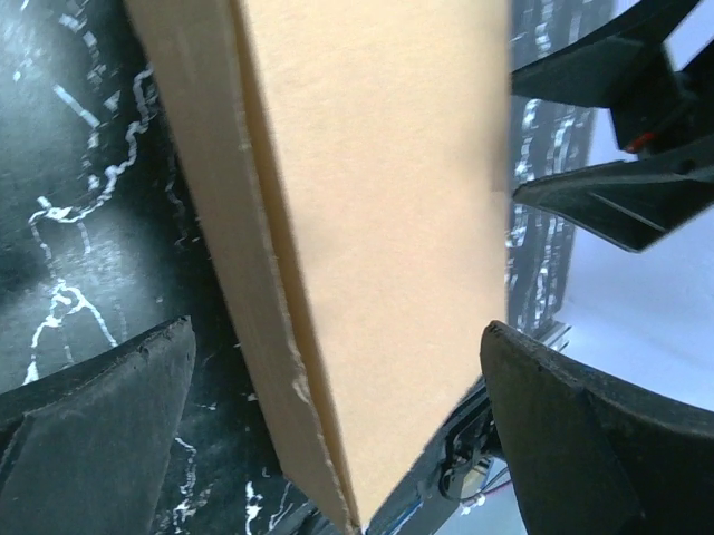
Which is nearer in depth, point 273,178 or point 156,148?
Point 273,178
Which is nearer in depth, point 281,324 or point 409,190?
Point 281,324
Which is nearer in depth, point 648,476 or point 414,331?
Point 648,476
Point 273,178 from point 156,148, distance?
6.0 cm
